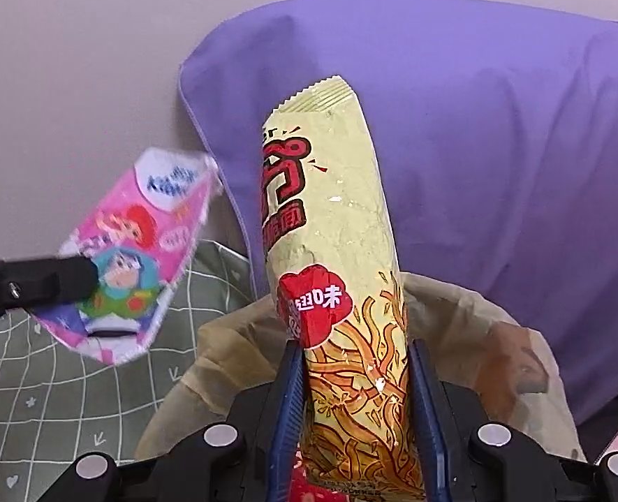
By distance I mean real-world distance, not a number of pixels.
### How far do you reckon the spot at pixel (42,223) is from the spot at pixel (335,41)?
Approx. 38.6 cm

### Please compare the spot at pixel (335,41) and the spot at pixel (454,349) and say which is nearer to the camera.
The spot at pixel (454,349)

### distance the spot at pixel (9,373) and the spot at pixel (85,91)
Approx. 32.3 cm

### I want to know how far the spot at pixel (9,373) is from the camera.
Approx. 39.7 cm

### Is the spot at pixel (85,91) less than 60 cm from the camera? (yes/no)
Yes

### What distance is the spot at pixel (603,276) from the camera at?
Approx. 39.1 cm

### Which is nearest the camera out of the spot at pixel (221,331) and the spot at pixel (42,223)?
The spot at pixel (221,331)

